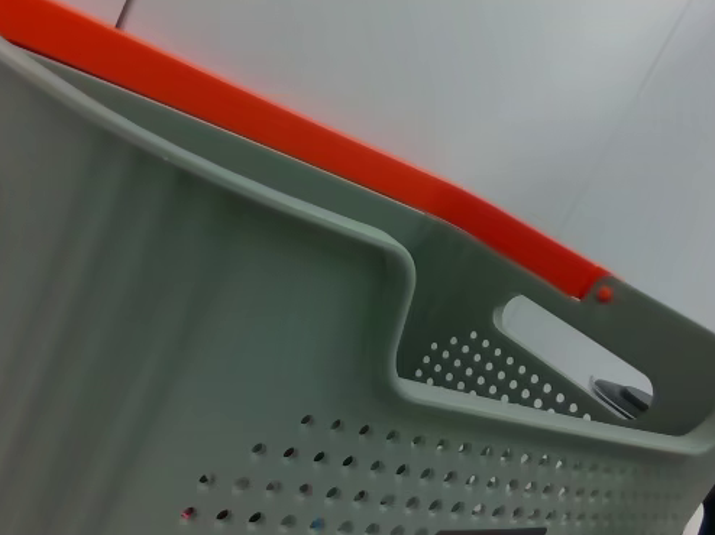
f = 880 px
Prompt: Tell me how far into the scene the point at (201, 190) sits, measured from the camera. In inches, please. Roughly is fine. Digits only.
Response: 7

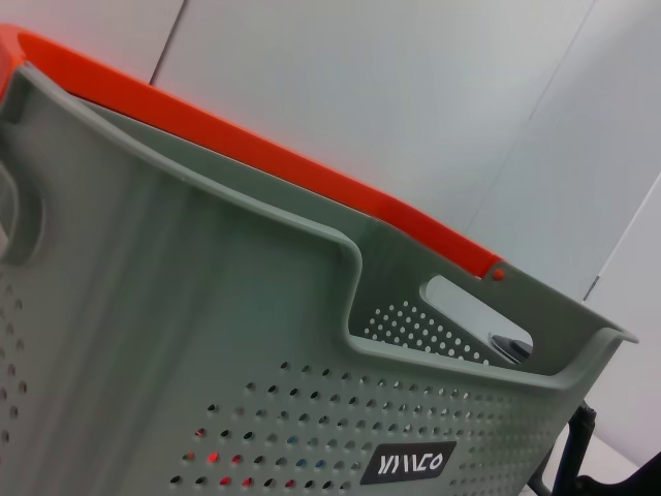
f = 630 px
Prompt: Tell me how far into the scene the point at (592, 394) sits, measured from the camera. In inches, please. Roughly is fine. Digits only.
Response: 37

